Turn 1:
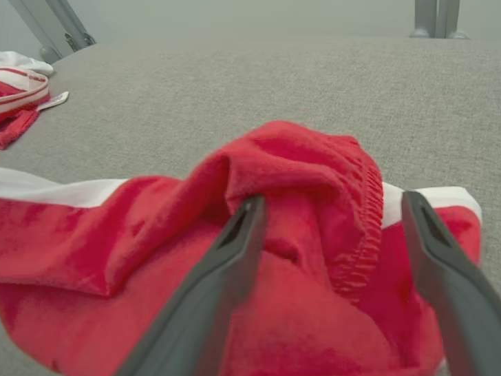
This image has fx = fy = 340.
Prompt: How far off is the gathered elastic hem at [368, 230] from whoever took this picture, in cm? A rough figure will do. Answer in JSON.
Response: {"result_cm": 11}

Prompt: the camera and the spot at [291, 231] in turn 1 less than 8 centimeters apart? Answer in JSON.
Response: {"result": false}

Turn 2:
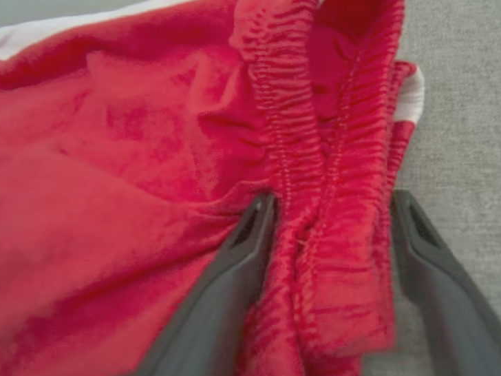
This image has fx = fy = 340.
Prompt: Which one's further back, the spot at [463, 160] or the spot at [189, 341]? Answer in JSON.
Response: {"result": "spot at [463, 160]"}

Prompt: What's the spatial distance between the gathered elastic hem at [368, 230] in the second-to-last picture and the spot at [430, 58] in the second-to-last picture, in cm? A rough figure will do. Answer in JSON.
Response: {"result_cm": 23}

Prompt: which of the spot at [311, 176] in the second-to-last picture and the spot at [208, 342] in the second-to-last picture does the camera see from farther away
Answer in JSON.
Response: {"result": "spot at [311, 176] in the second-to-last picture"}

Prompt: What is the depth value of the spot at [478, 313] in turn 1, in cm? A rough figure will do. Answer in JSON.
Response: {"result_cm": 6}

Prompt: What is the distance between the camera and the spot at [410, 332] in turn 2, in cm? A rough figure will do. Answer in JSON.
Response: {"result_cm": 7}

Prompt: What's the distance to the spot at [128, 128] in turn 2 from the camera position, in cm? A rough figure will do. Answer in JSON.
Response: {"result_cm": 13}

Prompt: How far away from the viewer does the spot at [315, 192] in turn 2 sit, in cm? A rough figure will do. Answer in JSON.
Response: {"result_cm": 10}

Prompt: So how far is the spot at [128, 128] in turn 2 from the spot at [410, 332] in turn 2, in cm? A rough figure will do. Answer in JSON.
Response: {"result_cm": 11}

